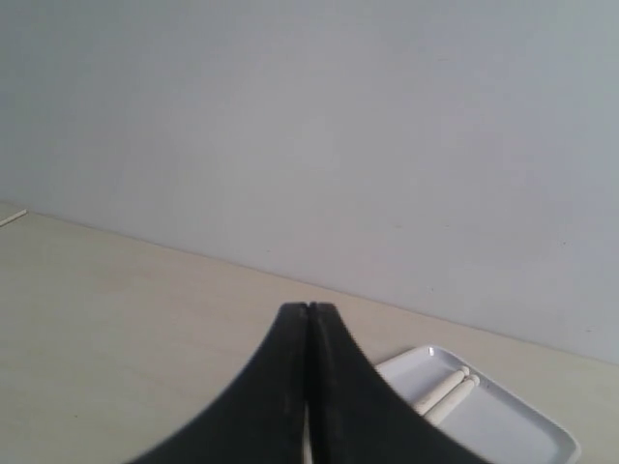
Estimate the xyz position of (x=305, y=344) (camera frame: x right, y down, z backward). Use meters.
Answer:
(0.000, 0.027, -0.095)

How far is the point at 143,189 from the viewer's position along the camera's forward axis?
2.242 ft

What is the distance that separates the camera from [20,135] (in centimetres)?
66.4

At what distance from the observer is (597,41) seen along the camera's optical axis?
585 millimetres

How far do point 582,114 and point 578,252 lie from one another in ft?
0.66

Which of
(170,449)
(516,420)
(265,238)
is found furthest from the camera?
(265,238)

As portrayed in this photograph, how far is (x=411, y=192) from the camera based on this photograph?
2.194ft

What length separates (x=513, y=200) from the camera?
2.183 ft

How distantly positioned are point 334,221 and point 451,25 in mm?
297

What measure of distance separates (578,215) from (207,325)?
522 mm

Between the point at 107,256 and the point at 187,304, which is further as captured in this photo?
the point at 107,256

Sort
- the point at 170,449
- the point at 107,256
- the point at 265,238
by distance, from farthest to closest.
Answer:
the point at 265,238 → the point at 107,256 → the point at 170,449

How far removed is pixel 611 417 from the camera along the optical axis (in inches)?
23.48

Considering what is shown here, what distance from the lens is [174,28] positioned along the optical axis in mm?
604

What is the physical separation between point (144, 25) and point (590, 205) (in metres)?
0.64

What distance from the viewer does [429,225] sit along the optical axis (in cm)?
68.5

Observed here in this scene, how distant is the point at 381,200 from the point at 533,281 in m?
0.26

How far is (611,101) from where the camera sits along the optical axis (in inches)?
24.06

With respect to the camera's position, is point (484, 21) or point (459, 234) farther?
point (459, 234)

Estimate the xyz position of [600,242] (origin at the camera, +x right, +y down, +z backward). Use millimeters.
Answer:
(415, 45, -682)

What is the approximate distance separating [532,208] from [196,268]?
0.48m

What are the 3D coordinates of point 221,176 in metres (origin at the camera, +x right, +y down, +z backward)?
(-0.122, -0.048, -0.671)

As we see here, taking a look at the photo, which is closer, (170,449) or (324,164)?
(170,449)
